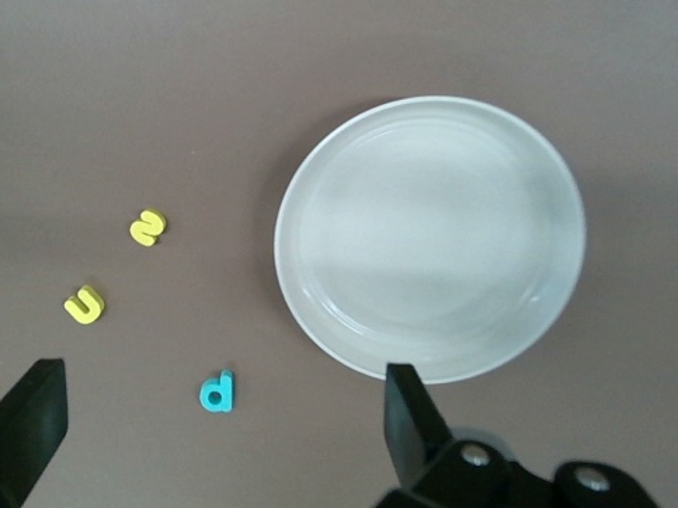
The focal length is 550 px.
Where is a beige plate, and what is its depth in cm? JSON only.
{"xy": [433, 236], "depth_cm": 37.4}
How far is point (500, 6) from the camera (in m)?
0.341
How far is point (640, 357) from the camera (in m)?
0.388
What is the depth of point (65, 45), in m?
0.365
